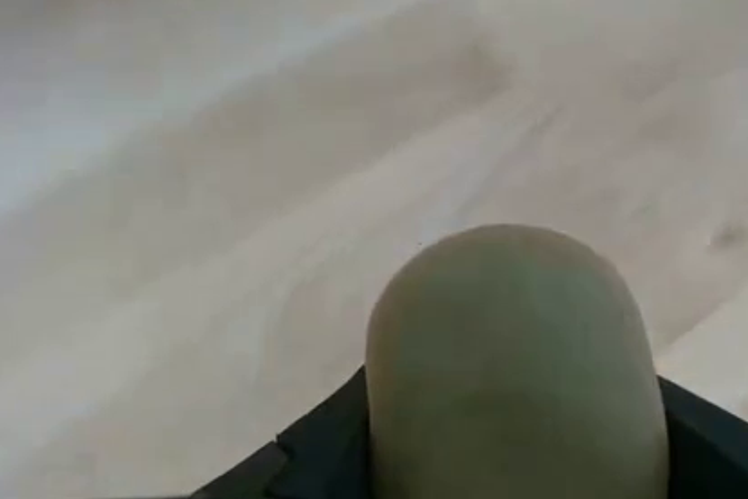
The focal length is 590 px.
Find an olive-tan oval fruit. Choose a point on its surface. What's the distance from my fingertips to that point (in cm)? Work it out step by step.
Where the fingertips would meet: at (509, 389), depth ≈ 11.0 cm
Olive-tan oval fruit: at (519, 433), depth ≈ 7.8 cm
Forward = object depth − fingertip depth = 7.8 − 11.0 = -3.2 cm
Right of the fingertips ≈ -0.1 cm
Down from the fingertips ≈ 0.0 cm
Straight-line distance = √(forward² + right² + down²) = √((-3.2)² + (-0.1)² + 0.0²) = 3.2 cm
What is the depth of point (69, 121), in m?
0.200
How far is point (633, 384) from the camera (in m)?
0.083
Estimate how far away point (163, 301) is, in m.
0.207
